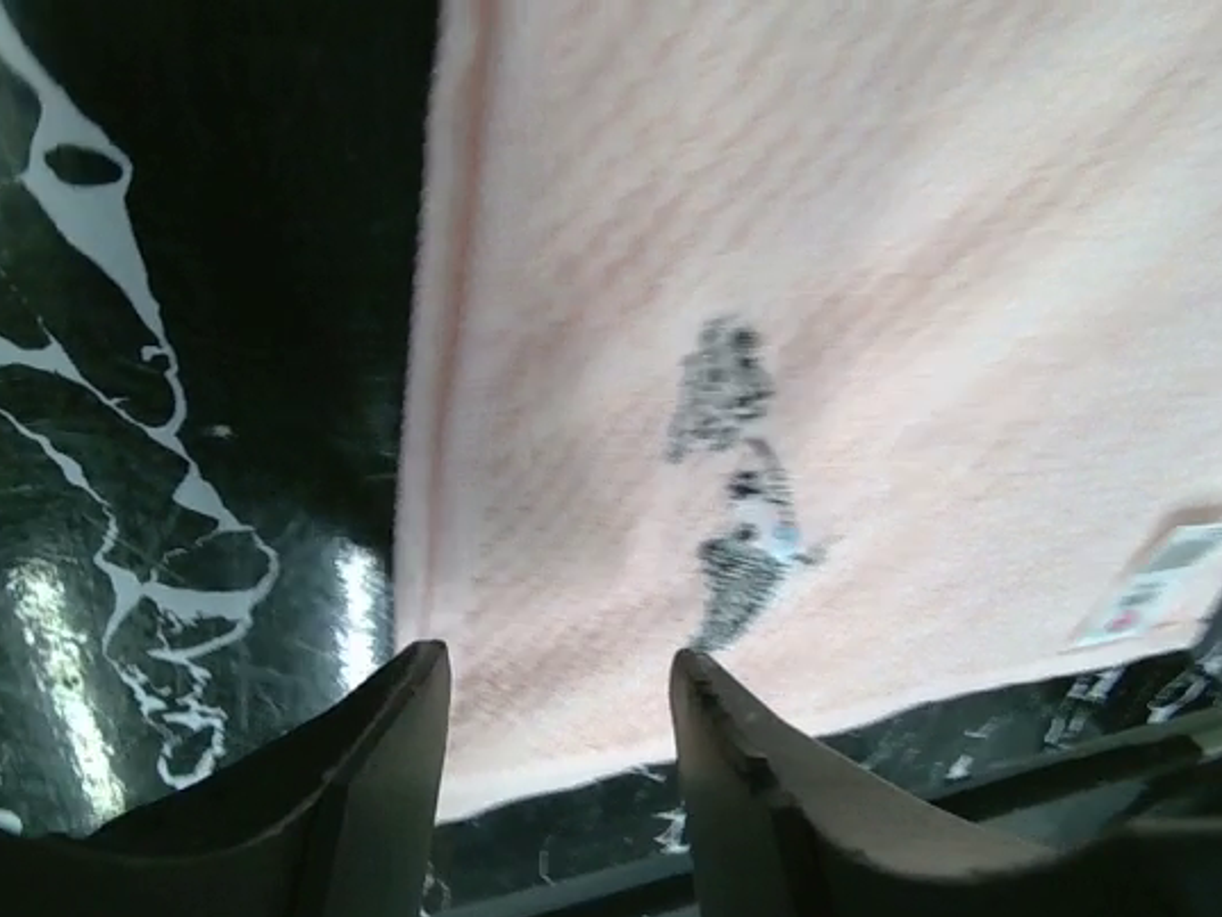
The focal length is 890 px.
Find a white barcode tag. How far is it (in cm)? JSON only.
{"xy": [1145, 597], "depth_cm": 26.6}
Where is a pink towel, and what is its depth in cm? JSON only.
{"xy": [852, 331], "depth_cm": 15.2}
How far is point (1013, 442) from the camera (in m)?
0.19
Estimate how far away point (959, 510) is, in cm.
19.9
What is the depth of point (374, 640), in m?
0.16
